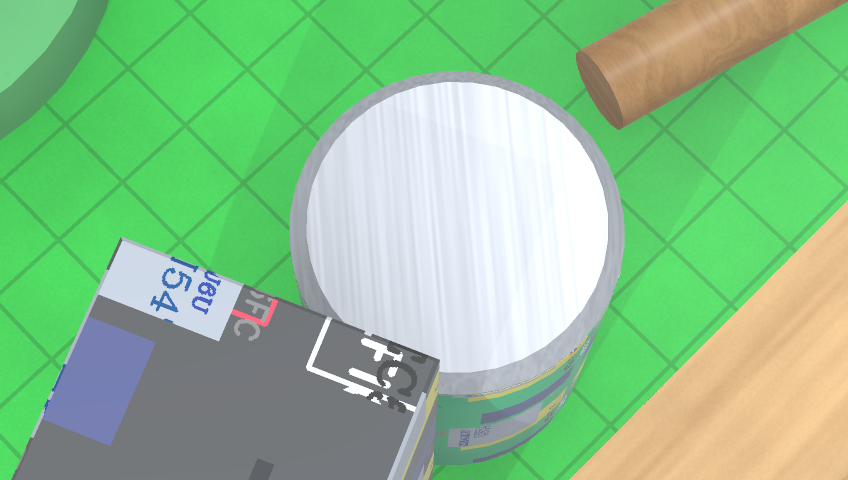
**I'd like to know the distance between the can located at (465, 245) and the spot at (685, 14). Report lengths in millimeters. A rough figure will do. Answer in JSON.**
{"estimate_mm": 137}

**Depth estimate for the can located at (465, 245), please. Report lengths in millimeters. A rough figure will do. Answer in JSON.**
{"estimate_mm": 419}

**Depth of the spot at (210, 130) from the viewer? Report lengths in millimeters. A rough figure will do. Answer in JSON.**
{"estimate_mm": 541}

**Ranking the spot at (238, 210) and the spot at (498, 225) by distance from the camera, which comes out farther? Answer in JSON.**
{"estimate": "spot at (238, 210)"}

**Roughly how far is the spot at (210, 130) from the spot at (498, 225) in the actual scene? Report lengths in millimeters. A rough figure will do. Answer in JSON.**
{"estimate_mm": 146}

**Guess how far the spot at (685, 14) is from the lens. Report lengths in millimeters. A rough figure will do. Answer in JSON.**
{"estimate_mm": 524}

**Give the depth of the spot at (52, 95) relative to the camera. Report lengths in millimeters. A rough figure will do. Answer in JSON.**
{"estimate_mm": 539}

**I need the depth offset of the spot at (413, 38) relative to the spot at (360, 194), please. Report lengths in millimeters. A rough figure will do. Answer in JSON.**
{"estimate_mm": 127}

